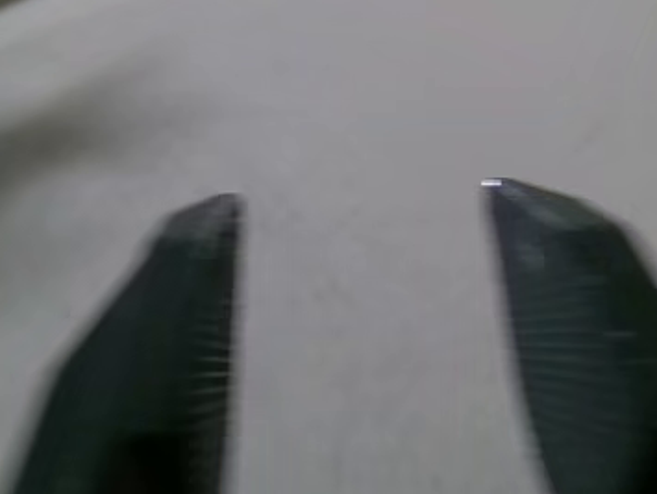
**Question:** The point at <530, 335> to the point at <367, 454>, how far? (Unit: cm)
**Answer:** 11.9

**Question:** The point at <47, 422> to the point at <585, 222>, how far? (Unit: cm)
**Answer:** 6.0

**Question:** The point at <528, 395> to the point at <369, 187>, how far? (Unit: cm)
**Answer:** 18.7

